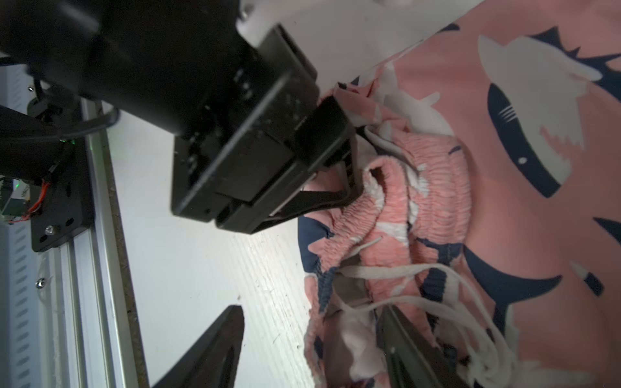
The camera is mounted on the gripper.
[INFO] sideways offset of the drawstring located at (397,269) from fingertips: 4.6 cm to the right
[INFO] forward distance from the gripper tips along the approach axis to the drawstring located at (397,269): 2.6 cm
